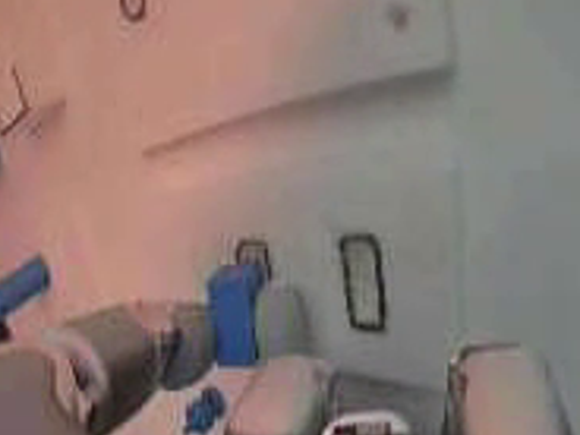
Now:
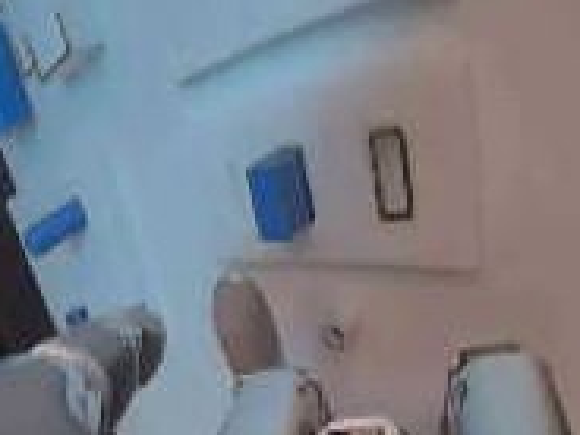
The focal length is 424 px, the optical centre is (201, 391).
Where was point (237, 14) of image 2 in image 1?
[200, 89]
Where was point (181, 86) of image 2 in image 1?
[145, 156]
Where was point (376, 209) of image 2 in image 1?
[347, 317]
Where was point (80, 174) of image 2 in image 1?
[44, 234]
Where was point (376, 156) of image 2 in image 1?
[348, 262]
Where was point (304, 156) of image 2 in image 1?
[271, 254]
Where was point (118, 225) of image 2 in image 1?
[84, 293]
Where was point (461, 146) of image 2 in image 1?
[445, 260]
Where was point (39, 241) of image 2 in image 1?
[1, 304]
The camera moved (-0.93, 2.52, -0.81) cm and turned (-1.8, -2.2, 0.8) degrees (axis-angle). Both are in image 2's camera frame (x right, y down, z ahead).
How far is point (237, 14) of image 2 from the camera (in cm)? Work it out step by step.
Match in image 1: (200, 89)
Lens distortion: too large to triangulate
Depth by eye ≈ 12.0 cm
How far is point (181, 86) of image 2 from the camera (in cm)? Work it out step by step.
Match in image 1: (145, 156)
Lens distortion: too large to triangulate
Depth by eye ≈ 16.0 cm
